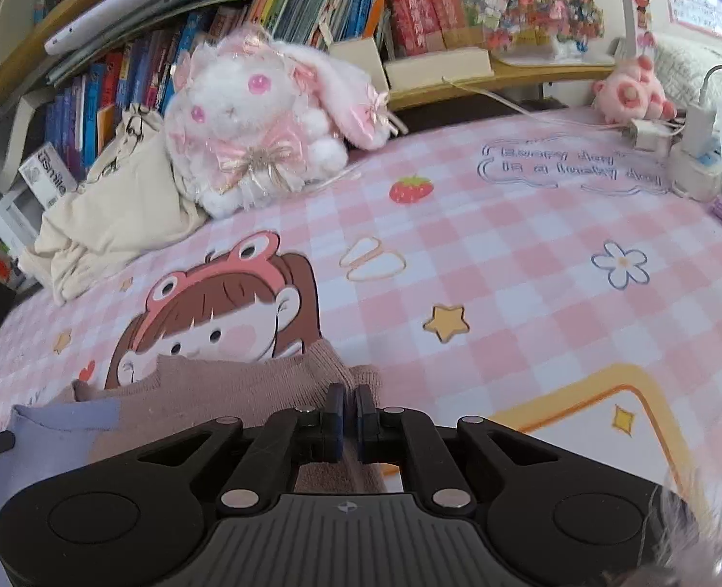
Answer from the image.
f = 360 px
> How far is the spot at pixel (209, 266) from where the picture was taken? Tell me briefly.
From the viewpoint of this photo, the spot at pixel (209, 266) is 30 centimeters away.
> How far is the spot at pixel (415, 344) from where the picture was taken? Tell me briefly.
From the viewpoint of this photo, the spot at pixel (415, 344) is 19 centimeters away.
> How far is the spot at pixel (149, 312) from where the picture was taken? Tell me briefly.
From the viewpoint of this photo, the spot at pixel (149, 312) is 28 centimeters away.
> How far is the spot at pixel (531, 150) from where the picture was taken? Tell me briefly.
From the viewpoint of this photo, the spot at pixel (531, 150) is 29 centimeters away.
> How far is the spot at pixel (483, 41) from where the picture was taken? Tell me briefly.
From the viewpoint of this photo, the spot at pixel (483, 41) is 34 centimeters away.
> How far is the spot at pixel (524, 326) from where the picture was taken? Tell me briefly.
From the viewpoint of this photo, the spot at pixel (524, 326) is 18 centimeters away.
